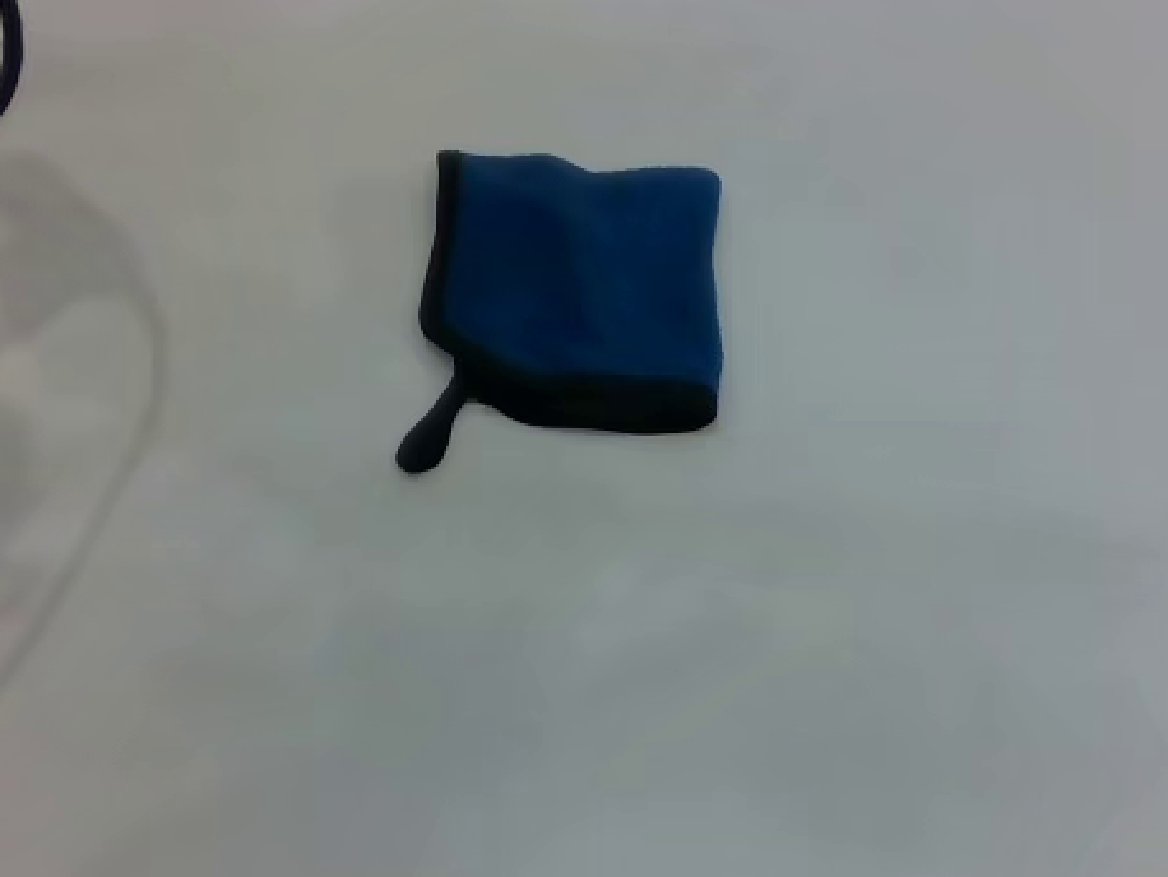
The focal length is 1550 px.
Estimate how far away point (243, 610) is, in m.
0.531
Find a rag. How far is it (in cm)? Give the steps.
Location: (580, 284)
Endpoints: (419, 311), (717, 327)
Apparent span = sqrt((717 - 419)**2 + (327 - 311)**2) = 298 px
Real span ~ 11.1 cm
Depth = focal length * real span / apparent span = 1550 * 11.1 / 298 = 57.7 cm
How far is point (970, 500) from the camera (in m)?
0.551
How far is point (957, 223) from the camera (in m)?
0.611
